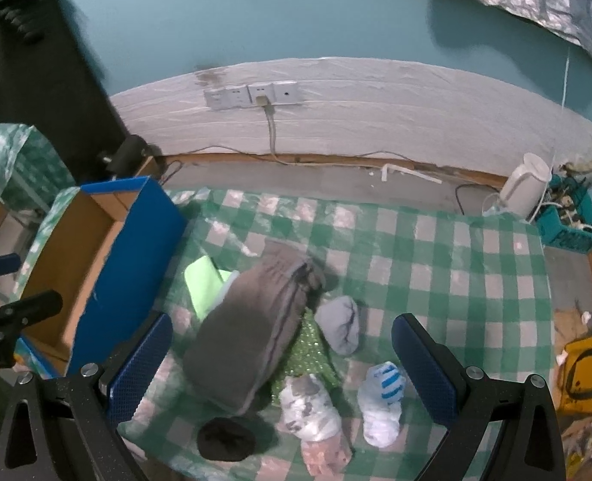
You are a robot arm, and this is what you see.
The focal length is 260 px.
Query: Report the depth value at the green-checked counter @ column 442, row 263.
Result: Roughly 32.3 centimetres.
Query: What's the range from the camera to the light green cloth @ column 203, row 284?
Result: 33.5 centimetres from the camera.
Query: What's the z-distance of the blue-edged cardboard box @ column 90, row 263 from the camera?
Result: Roughly 40.8 centimetres.
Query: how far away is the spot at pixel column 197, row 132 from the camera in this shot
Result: The spot at pixel column 197, row 132 sits about 95.6 centimetres away.
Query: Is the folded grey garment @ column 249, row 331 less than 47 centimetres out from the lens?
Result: yes
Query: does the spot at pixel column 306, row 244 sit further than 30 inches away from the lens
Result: no
